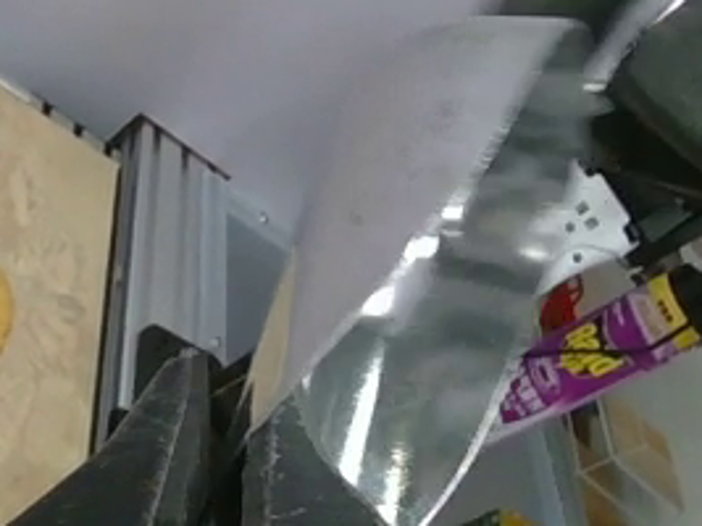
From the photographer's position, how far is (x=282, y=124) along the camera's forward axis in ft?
2.68

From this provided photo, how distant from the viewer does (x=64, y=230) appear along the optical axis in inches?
26.53

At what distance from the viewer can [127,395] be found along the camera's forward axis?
2.103ft

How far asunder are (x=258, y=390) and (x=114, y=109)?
2.285 feet

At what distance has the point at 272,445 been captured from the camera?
10.6 cm

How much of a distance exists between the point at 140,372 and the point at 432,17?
13.06 inches

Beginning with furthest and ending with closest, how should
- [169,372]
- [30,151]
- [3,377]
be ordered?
[30,151] → [3,377] → [169,372]

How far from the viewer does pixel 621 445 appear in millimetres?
2417

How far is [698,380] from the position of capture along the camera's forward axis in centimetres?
272.5

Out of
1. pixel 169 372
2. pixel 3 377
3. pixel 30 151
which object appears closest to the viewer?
pixel 169 372

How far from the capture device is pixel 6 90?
0.70 metres

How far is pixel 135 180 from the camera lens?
759 millimetres

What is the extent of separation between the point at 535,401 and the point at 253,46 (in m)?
0.39

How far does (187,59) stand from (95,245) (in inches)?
6.46

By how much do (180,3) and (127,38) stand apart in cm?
4.9

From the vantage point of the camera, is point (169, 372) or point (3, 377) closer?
point (169, 372)

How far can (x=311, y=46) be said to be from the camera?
29.91 inches

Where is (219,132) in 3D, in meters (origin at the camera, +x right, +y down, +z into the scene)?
(-0.106, -0.105, 0.815)

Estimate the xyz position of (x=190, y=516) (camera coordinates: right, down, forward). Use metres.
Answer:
(-0.014, 0.022, 0.091)

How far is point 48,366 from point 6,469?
77 millimetres

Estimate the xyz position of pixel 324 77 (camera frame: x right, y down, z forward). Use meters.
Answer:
(-0.021, -0.143, 0.786)

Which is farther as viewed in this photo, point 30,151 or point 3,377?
point 30,151
